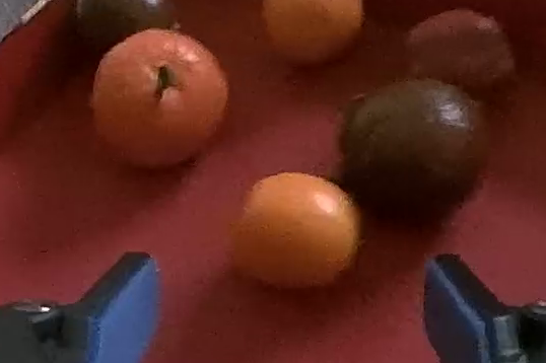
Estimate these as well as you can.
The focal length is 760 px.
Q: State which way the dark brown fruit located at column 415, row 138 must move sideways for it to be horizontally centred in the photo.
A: left
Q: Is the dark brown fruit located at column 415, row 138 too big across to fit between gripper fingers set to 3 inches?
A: No
